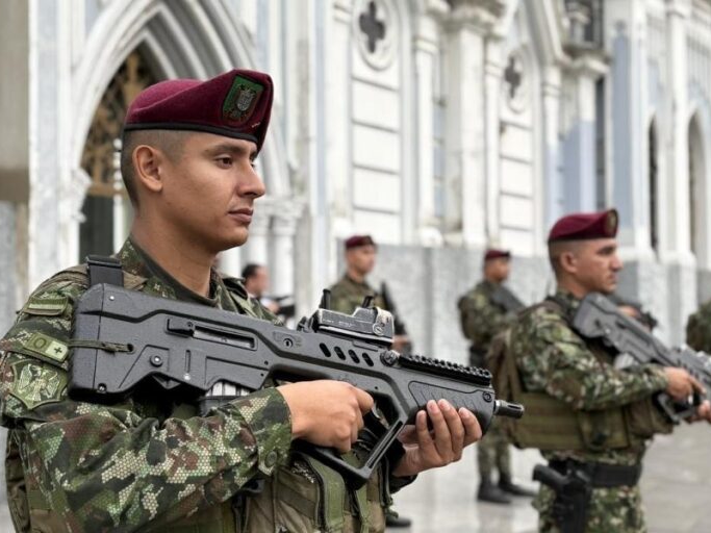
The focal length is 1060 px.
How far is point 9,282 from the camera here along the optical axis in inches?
258

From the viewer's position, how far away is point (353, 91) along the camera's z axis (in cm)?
1035

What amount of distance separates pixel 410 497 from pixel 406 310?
3337 millimetres

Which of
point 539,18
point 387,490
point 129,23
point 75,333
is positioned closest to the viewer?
point 75,333

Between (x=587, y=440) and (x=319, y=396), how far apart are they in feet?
7.99

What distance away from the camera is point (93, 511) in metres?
1.58

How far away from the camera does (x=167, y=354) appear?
1.73 m

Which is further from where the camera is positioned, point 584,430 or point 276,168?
point 276,168

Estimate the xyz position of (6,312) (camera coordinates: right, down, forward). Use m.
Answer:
(-2.14, 0.28, 6.53)

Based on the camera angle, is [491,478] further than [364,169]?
No

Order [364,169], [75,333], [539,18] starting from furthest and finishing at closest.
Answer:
1. [539,18]
2. [364,169]
3. [75,333]

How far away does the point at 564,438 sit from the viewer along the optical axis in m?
4.03

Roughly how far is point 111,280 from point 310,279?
7289 mm

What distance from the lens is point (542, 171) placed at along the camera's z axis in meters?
13.5

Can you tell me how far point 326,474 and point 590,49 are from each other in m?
13.2

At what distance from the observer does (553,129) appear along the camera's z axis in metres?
13.7

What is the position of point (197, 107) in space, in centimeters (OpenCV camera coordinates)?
(-28, -28, 185)

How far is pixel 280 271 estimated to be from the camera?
888 centimetres

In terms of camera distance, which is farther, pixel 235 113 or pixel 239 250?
pixel 239 250

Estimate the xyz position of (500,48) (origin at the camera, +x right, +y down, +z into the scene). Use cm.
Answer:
(170, -255, 1236)

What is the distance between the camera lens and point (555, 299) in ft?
13.6

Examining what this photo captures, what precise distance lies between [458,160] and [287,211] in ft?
11.1

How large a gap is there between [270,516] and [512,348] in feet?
7.75
